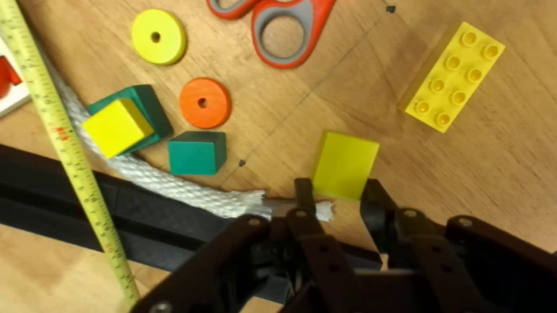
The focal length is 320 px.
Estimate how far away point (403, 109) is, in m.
0.22
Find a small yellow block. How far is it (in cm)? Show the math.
Location: (116, 127)
Edge pixels: (95, 143), (140, 111)
Span in the image = √((140 - 95)² + (143 - 111)²) = 55 px
Physical span ≈ 3.5 cm
Distance from the camera = focal length × physical span / span in the image = 320 × 3.5 / 55 = 20.4 cm
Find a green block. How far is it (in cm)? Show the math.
Location: (198, 147)
Edge pixels: (169, 153), (226, 153)
Span in the image = 226 - 169 = 57 px
Physical span ≈ 4.1 cm
Distance from the camera = focal length × physical span / span in the image = 320 × 4.1 / 57 = 23.0 cm
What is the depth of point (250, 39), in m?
0.23
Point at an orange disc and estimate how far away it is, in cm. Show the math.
Location: (203, 96)
Edge pixels: (179, 103), (230, 103)
Span in the image = 230 - 179 = 51 px
Physical span ≈ 3.8 cm
Distance from the camera = focal length × physical span / span in the image = 320 × 3.8 / 51 = 23.8 cm
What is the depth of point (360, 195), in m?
0.17
